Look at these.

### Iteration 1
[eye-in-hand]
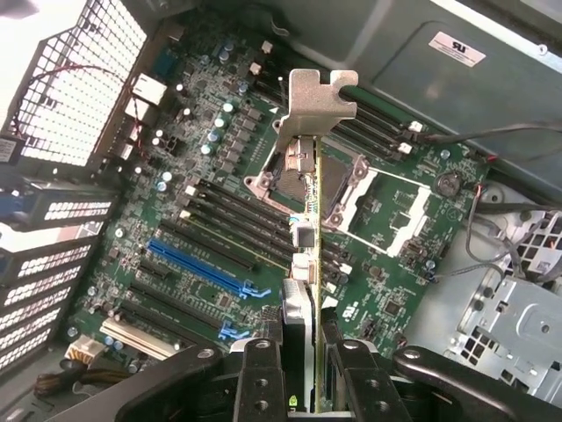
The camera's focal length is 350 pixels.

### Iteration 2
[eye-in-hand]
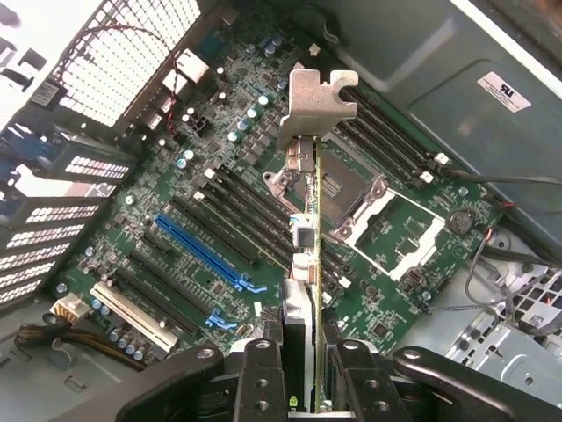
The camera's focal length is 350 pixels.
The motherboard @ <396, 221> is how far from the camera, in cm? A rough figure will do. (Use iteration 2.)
About 31 centimetres from the camera.
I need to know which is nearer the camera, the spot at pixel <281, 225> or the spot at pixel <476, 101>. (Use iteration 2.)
I'd say the spot at pixel <476, 101>.
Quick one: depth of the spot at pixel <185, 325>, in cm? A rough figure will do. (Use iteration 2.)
31 centimetres.
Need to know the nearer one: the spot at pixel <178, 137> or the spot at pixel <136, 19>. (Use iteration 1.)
The spot at pixel <136, 19>.
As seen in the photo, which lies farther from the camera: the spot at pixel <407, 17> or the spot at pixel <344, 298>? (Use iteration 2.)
The more distant is the spot at pixel <344, 298>.
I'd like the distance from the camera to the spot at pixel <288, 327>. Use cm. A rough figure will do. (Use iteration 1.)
It's 14 centimetres away.
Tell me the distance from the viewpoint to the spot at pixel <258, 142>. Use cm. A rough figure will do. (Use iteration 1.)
Its depth is about 31 centimetres.
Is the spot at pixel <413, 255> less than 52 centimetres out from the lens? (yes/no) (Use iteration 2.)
Yes
